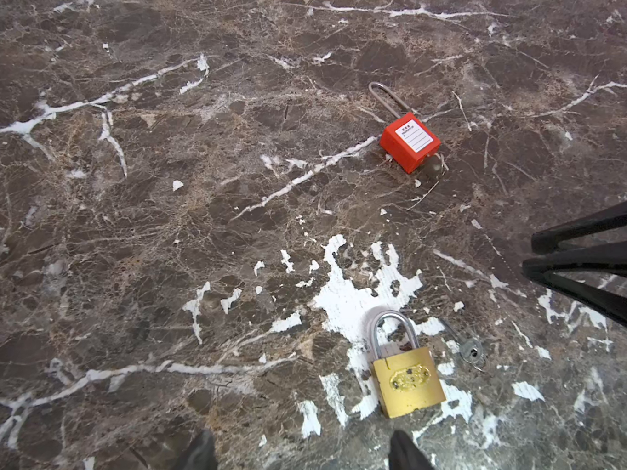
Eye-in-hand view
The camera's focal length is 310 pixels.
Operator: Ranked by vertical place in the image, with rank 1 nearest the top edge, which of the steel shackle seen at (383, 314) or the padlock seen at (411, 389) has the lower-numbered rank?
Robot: the steel shackle
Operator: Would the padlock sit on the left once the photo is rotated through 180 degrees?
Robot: yes
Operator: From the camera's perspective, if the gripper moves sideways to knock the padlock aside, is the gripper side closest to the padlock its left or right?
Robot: right
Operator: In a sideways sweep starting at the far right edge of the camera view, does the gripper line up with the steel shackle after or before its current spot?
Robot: before
